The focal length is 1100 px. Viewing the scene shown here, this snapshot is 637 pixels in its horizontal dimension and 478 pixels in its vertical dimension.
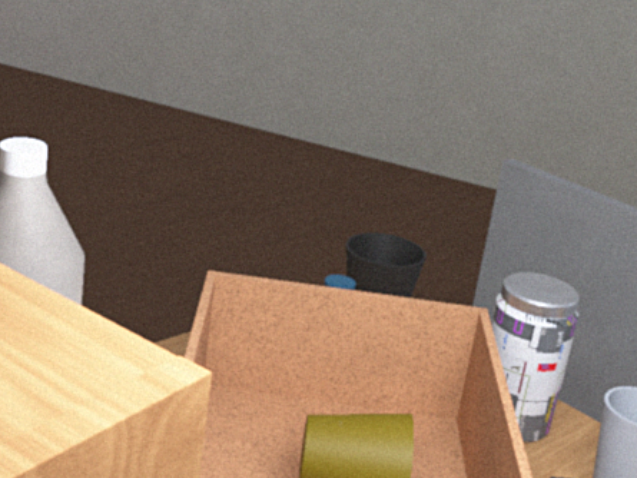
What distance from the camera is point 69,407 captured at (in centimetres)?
37.4

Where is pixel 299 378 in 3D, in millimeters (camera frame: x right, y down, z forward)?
(-18, 133, 1050)

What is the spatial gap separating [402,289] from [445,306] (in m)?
0.188

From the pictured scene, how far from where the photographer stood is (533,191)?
4.778ft

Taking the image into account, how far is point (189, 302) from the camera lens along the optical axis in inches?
114.75

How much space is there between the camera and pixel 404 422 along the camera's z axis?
0.891m

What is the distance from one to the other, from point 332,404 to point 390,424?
173 mm

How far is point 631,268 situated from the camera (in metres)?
1.376

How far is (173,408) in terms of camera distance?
1.294 feet

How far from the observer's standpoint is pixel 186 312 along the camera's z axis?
2.861 metres

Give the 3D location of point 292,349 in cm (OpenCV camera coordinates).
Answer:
(-2.5, 10.4, 103.8)

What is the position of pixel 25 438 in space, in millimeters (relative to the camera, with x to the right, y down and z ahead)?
(-95, 65, 353)

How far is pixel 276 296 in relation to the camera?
3.336 ft

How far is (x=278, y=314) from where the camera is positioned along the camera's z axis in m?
1.024
